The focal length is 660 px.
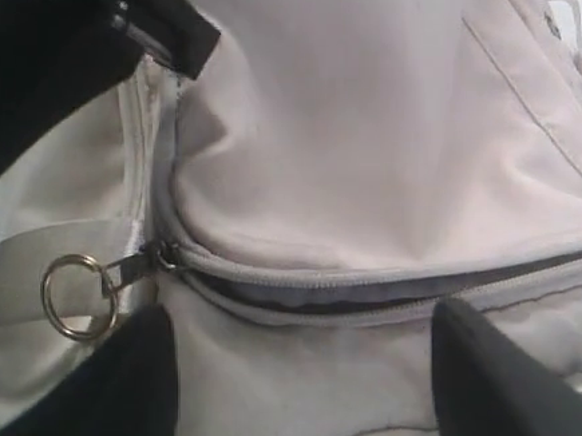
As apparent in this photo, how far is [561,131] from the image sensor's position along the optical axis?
1.214 feet

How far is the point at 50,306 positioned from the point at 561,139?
277mm

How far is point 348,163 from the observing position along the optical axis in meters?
0.303

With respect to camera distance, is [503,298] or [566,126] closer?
[503,298]

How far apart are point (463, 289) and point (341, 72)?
114 millimetres

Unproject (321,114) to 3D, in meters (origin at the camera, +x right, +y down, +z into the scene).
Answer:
(0.014, -0.048, 0.305)

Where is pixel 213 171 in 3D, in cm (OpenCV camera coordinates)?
(-3.2, -1.9, 27.3)

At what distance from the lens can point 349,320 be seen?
262 mm

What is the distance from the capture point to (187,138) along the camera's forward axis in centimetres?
27.7

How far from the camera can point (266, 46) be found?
0.981 ft

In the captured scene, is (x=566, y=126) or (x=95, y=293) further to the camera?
(x=566, y=126)

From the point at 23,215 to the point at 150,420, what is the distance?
25.4 cm

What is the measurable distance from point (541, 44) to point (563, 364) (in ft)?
0.712

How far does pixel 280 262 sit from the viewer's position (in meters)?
0.258

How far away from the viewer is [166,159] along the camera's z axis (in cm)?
27.5

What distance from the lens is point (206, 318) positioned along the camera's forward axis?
25.9cm

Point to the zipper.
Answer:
(402, 285)
